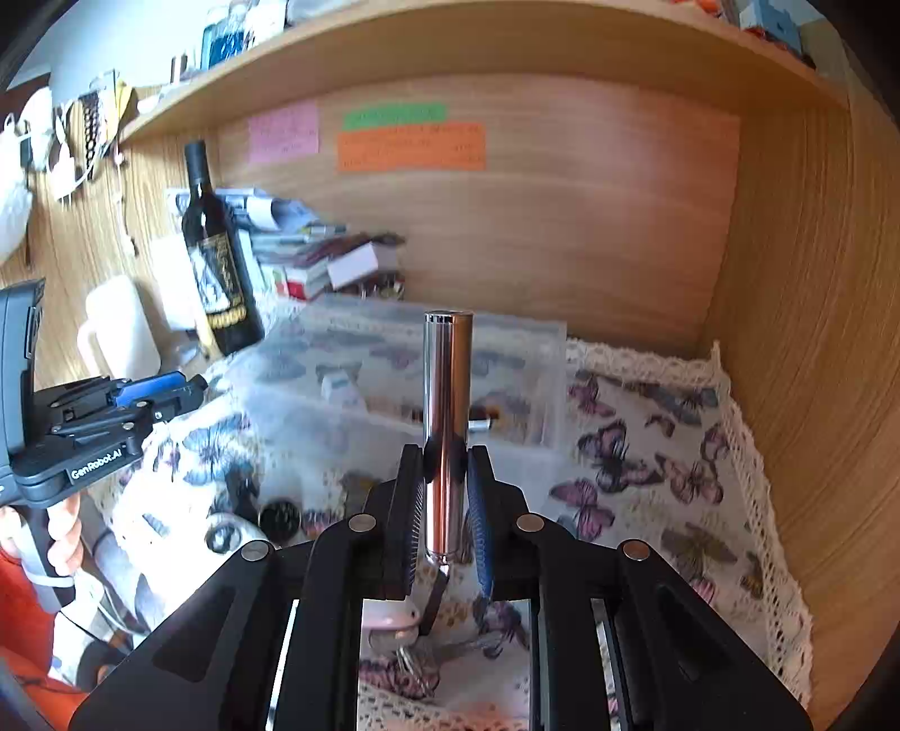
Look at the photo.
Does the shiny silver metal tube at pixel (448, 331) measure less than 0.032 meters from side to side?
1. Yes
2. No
1
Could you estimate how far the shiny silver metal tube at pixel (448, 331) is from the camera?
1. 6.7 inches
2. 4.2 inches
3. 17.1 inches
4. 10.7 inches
2
